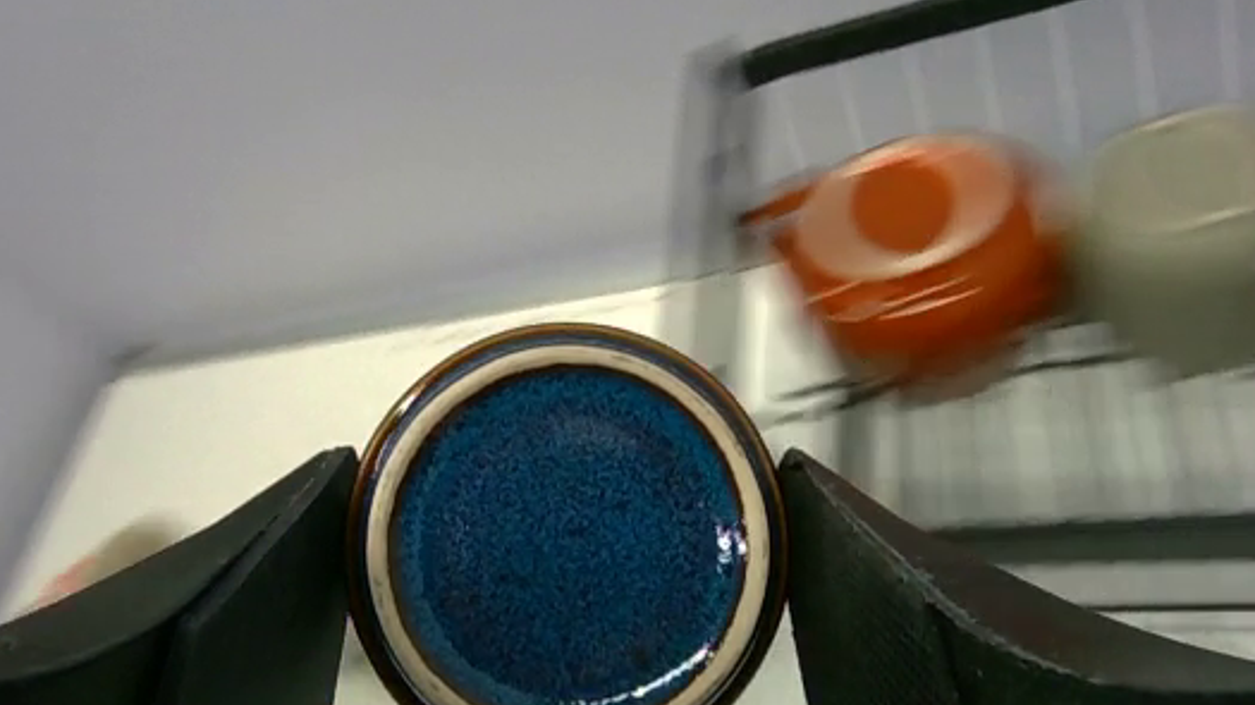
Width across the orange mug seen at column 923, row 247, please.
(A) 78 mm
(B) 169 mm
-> (A) 78 mm
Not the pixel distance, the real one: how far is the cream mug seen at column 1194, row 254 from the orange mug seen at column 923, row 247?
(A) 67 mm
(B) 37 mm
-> (A) 67 mm
